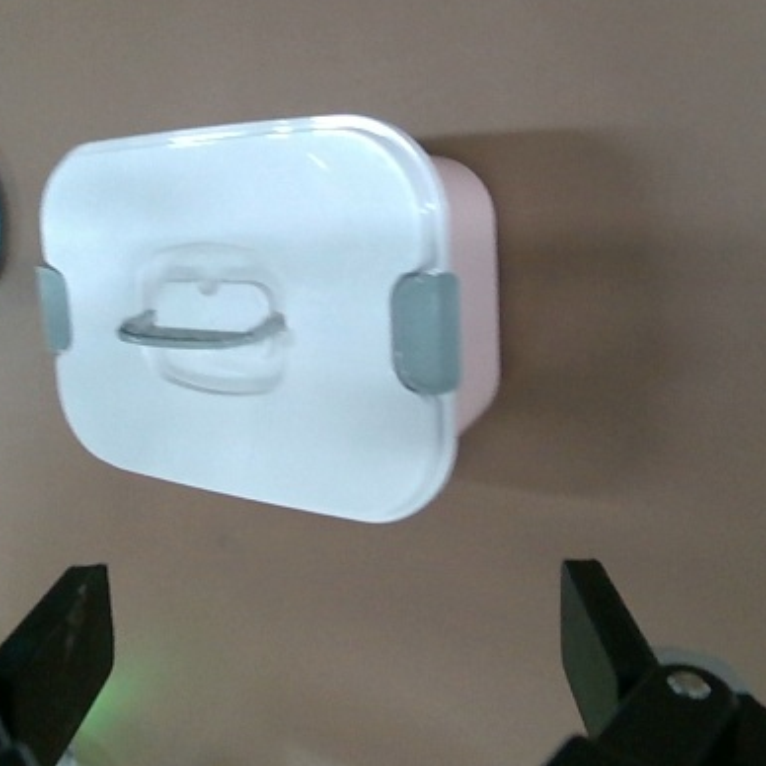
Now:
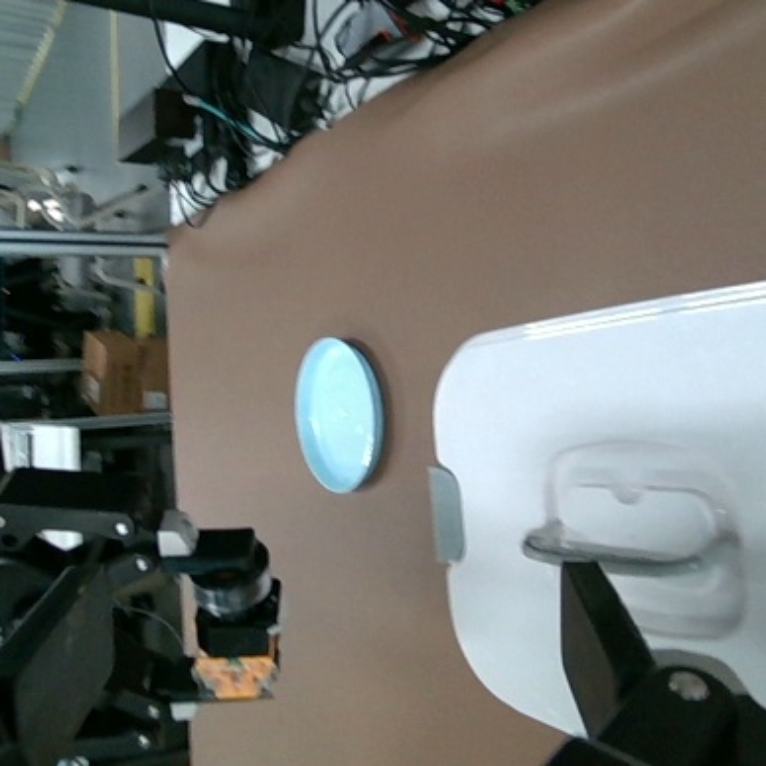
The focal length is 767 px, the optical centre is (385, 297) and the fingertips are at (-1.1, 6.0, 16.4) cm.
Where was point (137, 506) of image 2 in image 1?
out of view
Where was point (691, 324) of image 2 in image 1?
[258, 148]
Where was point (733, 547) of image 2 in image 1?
[278, 324]
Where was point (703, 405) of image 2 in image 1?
[265, 215]
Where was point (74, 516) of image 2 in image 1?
out of view
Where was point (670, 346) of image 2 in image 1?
[242, 165]
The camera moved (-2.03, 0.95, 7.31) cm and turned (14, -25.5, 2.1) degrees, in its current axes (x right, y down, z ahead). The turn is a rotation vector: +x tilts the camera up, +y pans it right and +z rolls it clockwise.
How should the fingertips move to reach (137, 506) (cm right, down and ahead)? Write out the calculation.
In image 1: out of view, so can't triangulate
Estimated depth ≈ 32.1 cm
Right of the camera = (x - centre x) × depth / focal length = (137 - 385) × 32.1 / 767 = -10.4 cm
Down from the camera = (y - centre y) × depth / focal length = (506 - 297) × 32.1 / 767 = 8.7 cm
Offset = (right, down, depth) - fingertips = (-10.4, 8.7, 32.1) - (-1.1, 6.0, 16.4) = (-9.3, 2.7, 15.7) cm
Between the fingers? no
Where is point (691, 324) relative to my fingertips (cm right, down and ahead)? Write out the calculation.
In image 1: (258, 148)
Lens distortion: small
Without the rotation = (258, 148) rotated by (-14, 25.5, -2.1) degrees = (605, 337)
Shift in x = 605 - 691 = -86 px
Pixels from centre = 605 - 385 = 220 px
Depth = (focal length × move right - pixels from centre × move ahead) / shift = (767 × (-2.03) - 220 × 7.31) / (-86) = (-1557.01 - 1608.2) / (-86) = -3165.21 / (-86) = 36.8 cm
Right of the camera = (x - centre x) × depth / focal length = (691 - 385) × 36.8 / 767 = 14.7 cm
Down from the camera = (y - centre y) × depth / focal length = (324 - 297) × 36.8 / 767 = 1.3 cm
Offset = (right, down, depth) - fingertips = (14.7, 1.3, 36.8) - (-1.1, 6.0, 16.4) = (15.8, -4.7, 20.4) cm
Between the fingers? no
